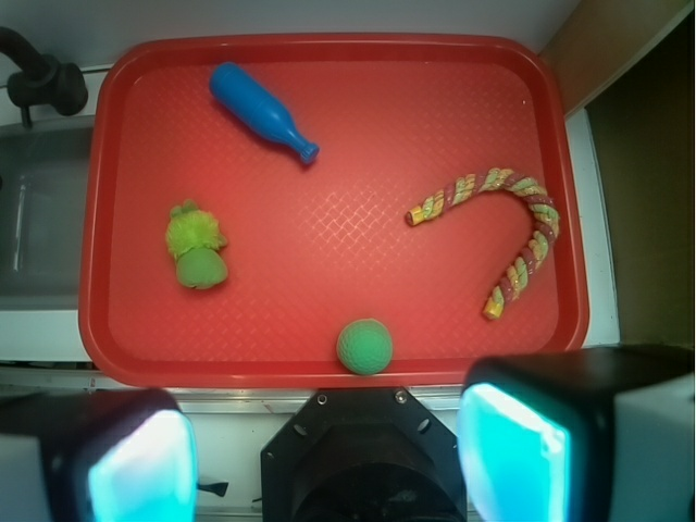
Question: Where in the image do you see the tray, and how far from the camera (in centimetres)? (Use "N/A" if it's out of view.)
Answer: 326,228, 29.0 centimetres

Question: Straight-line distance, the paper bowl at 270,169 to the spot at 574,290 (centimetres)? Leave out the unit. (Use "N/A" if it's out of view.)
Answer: N/A

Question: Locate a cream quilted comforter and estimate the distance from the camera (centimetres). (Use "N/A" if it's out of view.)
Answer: N/A

